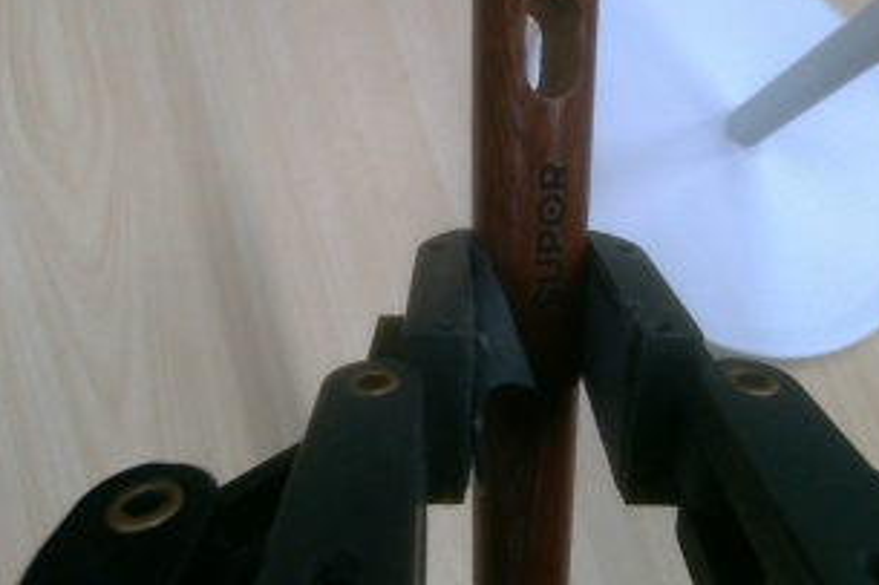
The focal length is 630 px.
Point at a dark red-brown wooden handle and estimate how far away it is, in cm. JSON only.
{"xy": [534, 110], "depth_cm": 8.7}
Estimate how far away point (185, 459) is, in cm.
19.6
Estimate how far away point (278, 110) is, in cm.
23.7
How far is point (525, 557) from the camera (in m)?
0.103
